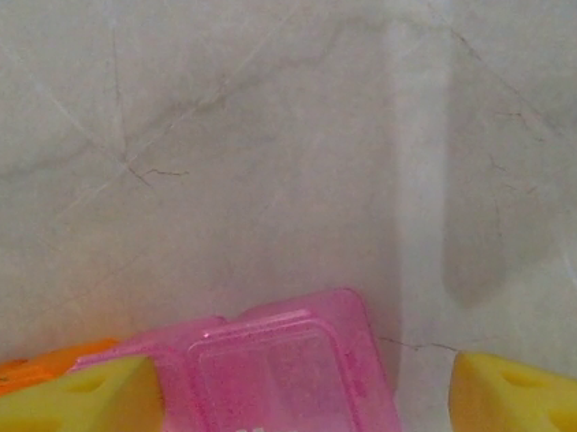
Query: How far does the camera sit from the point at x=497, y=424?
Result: 3.0 in, roughly.
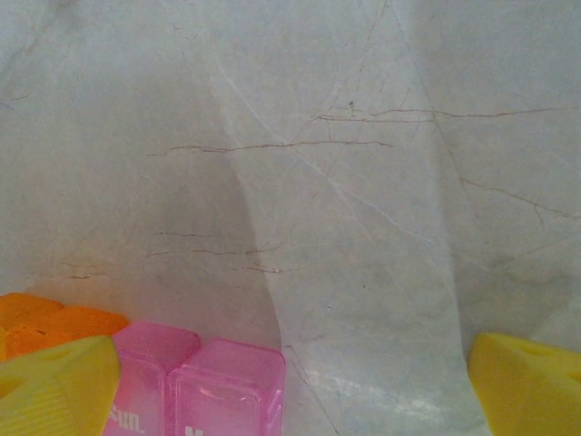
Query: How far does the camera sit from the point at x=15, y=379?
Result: 2.8 in, roughly.
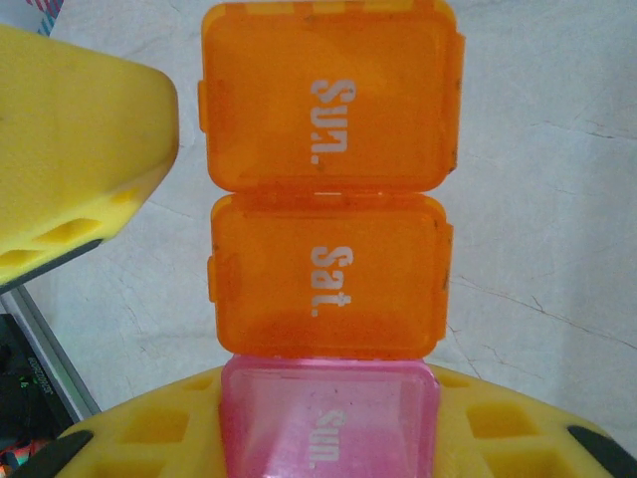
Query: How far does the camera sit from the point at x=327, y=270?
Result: 2.5 in, roughly.
